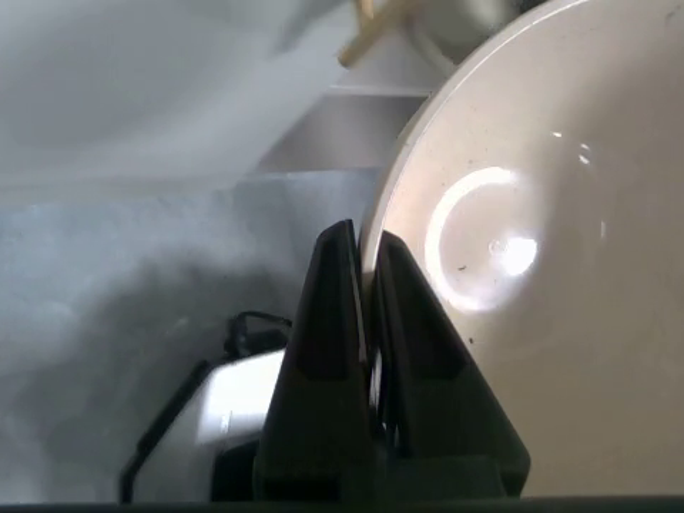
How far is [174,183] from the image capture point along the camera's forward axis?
0.526 meters

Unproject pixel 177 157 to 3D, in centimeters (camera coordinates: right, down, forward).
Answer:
(-15.3, -9.2, 42.7)

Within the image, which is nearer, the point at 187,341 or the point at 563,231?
the point at 563,231

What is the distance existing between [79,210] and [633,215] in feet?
2.321

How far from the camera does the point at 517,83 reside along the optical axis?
131 mm

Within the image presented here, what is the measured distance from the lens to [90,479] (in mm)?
686

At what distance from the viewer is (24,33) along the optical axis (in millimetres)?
188

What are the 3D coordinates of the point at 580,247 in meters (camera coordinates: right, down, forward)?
(0.084, -0.003, 0.165)

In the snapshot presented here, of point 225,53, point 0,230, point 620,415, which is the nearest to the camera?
point 620,415

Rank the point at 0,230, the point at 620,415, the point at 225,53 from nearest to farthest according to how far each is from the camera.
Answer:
the point at 620,415 < the point at 225,53 < the point at 0,230

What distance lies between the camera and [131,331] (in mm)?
703

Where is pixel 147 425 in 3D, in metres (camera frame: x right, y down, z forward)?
(-0.306, 0.266, 0.716)

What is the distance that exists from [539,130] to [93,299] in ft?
2.267

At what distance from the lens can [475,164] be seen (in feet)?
0.495

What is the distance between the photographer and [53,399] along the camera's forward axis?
2.172 ft

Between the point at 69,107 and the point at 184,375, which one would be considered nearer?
the point at 69,107

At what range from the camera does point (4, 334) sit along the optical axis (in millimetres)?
629

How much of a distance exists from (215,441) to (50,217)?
401 millimetres

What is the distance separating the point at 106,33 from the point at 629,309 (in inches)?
9.32

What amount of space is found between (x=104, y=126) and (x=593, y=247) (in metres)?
0.299

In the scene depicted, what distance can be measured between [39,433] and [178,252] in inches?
13.05

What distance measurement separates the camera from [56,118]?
0.280 meters

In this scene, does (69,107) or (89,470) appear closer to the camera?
(69,107)
